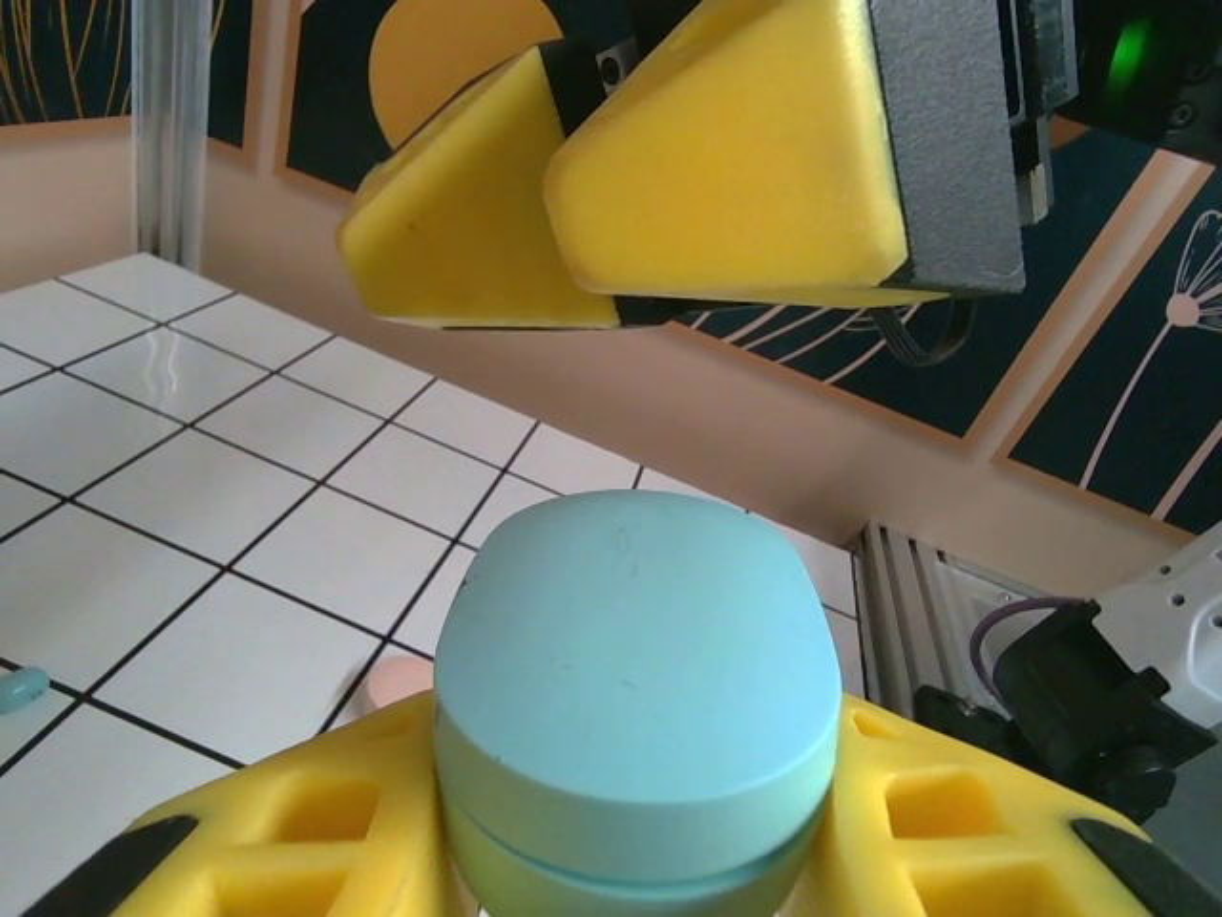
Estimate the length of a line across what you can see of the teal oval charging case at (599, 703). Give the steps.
Actual span ≈ 3.5 cm
Edges: (438, 703), (839, 703)
Span in the image = 839 - 438 = 401 px
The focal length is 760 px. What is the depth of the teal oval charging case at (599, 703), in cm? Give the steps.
Distance from the camera = focal length · actual span / span in the image = 760 · 3.5 / 401 = 6.6 cm
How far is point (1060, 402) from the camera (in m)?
0.639
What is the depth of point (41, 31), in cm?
54.0
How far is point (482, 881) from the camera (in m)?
0.067
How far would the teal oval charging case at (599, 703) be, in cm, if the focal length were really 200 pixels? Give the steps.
Distance from the camera = focal length · actual span / span in the image = 200 · 3.5 / 401 = 1.7 cm
